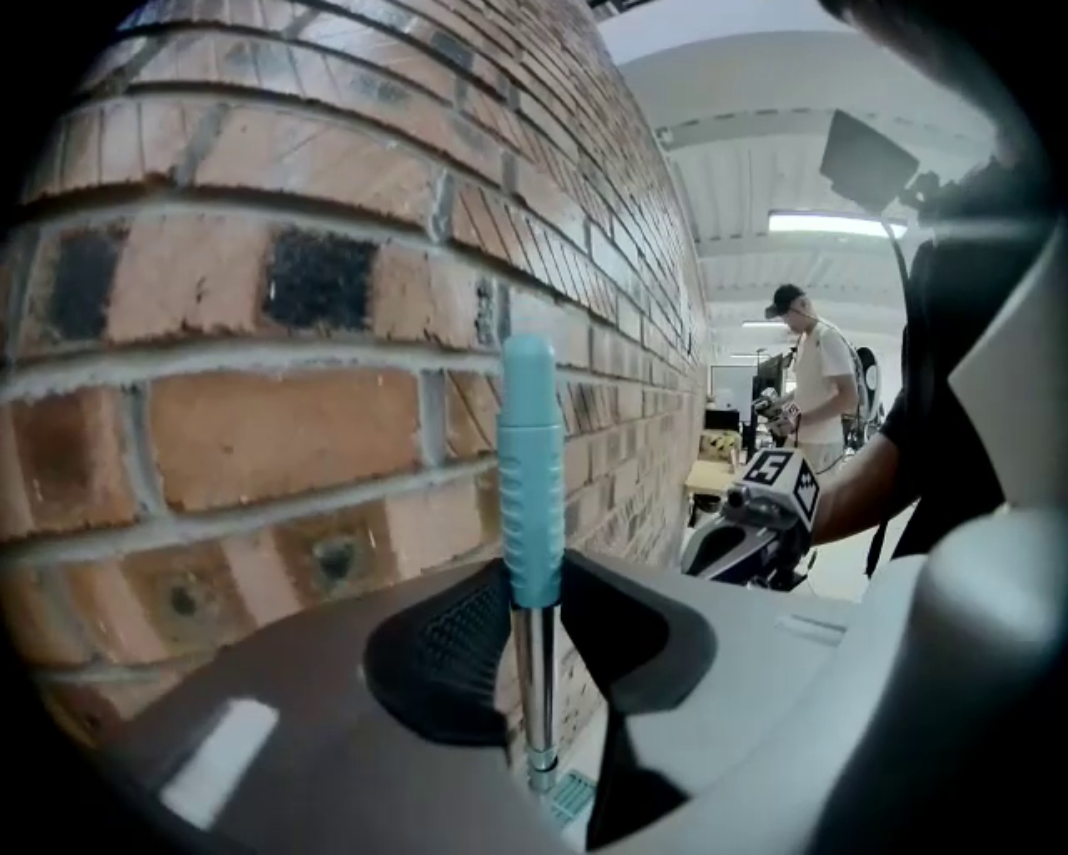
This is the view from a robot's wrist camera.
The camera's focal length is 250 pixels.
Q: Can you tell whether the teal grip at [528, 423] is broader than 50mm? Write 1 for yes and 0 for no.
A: 0
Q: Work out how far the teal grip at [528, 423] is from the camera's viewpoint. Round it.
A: 9cm from the camera.
